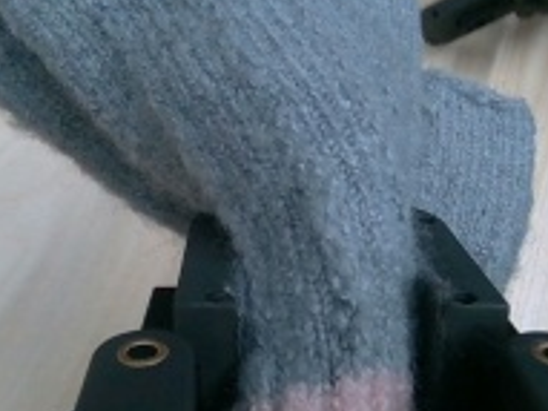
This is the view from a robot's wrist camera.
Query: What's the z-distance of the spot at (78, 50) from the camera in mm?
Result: 96 millimetres
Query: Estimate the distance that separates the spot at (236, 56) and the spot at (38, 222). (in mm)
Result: 153 millimetres
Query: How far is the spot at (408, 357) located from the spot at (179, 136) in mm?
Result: 46 millimetres
